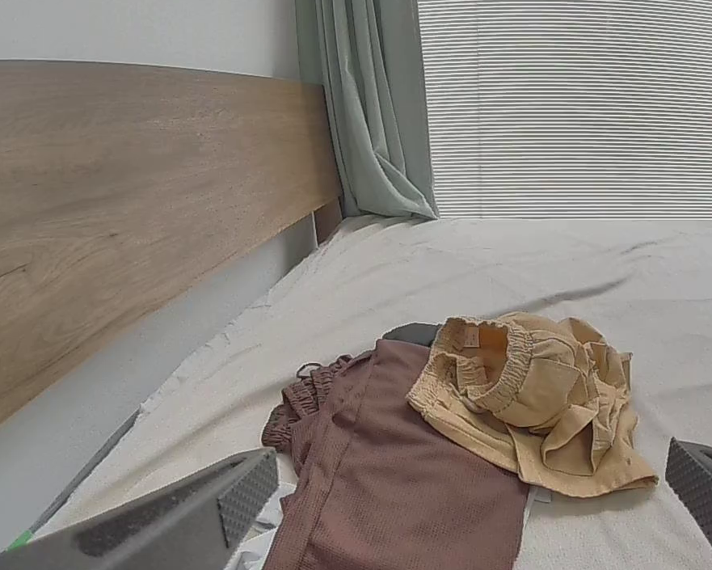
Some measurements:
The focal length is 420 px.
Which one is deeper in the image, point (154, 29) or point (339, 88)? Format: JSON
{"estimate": "point (339, 88)"}
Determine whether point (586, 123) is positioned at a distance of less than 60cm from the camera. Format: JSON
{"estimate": false}
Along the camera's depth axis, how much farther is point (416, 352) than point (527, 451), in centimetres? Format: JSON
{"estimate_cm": 16.7}
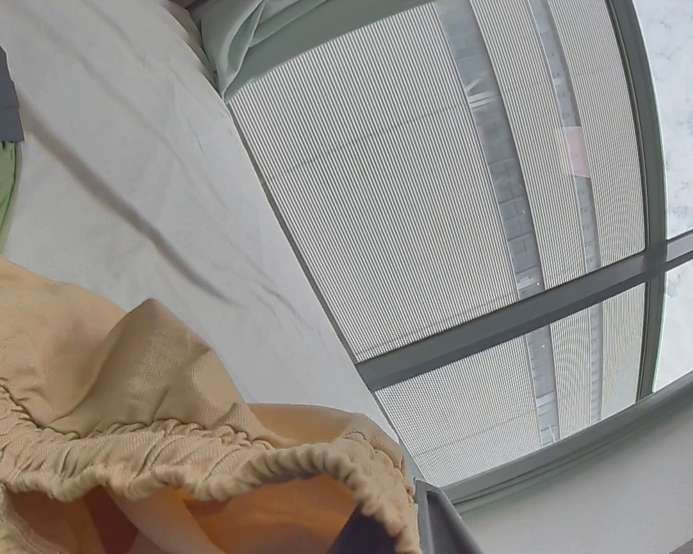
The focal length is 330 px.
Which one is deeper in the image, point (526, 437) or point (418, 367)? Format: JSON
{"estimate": "point (526, 437)"}
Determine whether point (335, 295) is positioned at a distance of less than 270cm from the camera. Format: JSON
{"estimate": true}
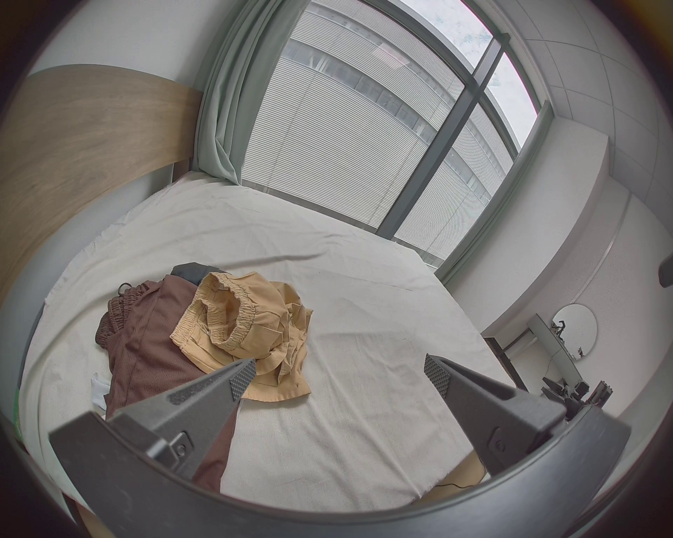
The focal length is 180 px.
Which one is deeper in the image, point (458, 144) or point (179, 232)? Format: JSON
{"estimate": "point (458, 144)"}
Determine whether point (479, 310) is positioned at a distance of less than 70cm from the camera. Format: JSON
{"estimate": false}
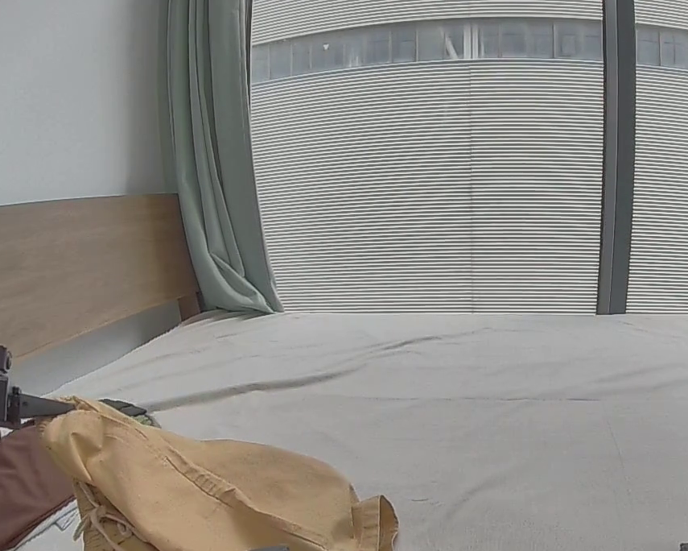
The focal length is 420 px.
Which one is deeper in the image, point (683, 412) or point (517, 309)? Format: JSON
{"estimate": "point (517, 309)"}
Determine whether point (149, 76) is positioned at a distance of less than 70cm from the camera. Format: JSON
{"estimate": false}
